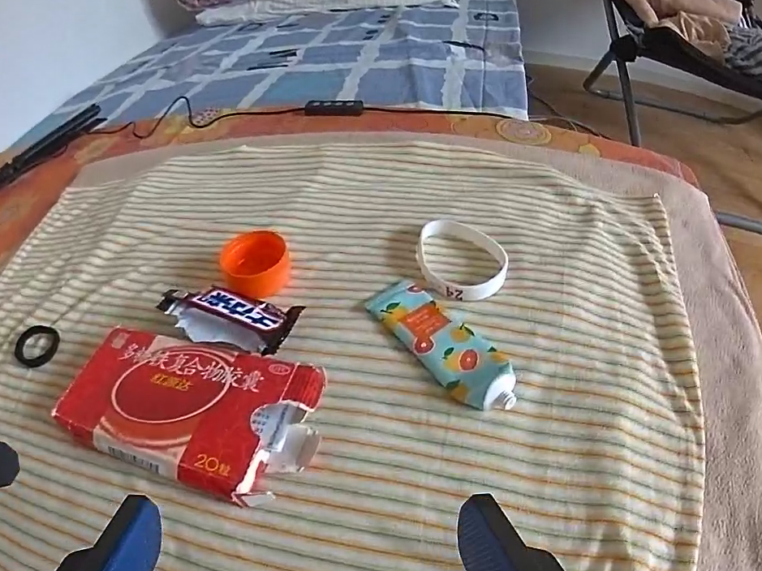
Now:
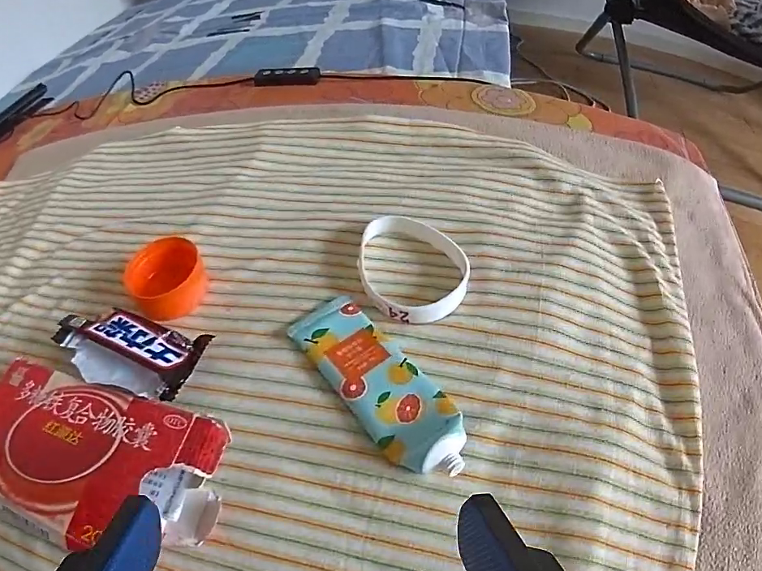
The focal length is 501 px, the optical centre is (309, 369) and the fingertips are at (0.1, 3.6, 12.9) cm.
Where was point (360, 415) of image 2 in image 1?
[430, 367]
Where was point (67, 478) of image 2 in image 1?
[179, 417]
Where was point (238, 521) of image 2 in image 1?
[334, 450]
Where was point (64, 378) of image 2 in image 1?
[168, 340]
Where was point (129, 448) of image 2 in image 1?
[238, 390]
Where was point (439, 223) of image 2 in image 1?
[480, 227]
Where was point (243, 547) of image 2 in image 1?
[339, 470]
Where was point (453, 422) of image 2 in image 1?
[505, 368]
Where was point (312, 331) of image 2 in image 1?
[386, 304]
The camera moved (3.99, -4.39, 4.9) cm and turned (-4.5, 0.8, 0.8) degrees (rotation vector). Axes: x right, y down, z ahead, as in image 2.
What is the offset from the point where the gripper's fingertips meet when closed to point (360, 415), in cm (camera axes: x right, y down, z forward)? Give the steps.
Match in image 1: (430, 367)
Lens distortion: small
Without the rotation = (430, 367) rotated by (4.5, -0.8, -0.8) degrees = (423, 326)
Parallax in y = 326 - 415 = -89 px
Pixels from centre = 326 - 369 = -43 px
Depth = (focal length × move down - pixels from centre × move ahead) / parallax = (501 × (-4.39) - (-43) × 4.9) / (-89) = (-2199.39 - (-210.7)) / (-89) = -1988.69 / (-89) = 22.3 cm
Right of the camera = (x - centre x) × depth / focal length = (360 - 309) × 22.3 / 501 = 2.3 cm
Down from the camera = (y - centre y) × depth / focal length = (415 - 369) × 22.3 / 501 = 2.0 cm
Offset = (right, down, depth) - fingertips = (2.3, 2.0, 22.3) - (0.1, 3.6, 12.9) = (2.2, -1.6, 9.4) cm
Between the fingers? no
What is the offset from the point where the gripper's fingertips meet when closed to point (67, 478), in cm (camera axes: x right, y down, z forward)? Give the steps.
Match in image 1: (179, 417)
Lens distortion: too large to triangulate
Depth ≈ 20.7 cm
Right of the camera ≈ -11.1 cm
Down from the camera ≈ 5.0 cm
Offset = (right, down, depth) - fingertips = (-11.1, 5.0, 20.7) - (0.1, 3.6, 12.9) = (-11.2, 1.4, 7.8) cm
Between the fingers? no
